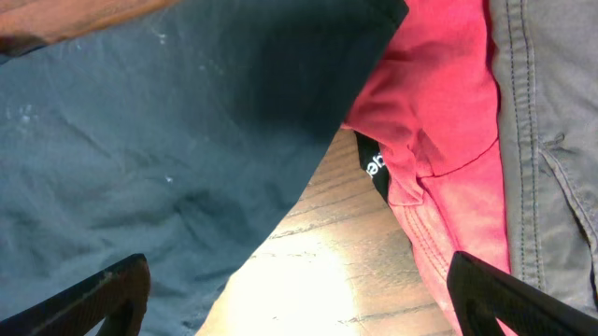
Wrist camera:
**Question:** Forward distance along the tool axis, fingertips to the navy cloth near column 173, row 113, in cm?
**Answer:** 12.6

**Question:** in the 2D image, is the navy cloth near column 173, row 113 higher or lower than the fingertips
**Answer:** higher

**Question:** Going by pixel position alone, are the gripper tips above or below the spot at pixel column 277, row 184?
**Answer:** below

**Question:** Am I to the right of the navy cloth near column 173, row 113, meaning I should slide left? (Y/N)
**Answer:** Y

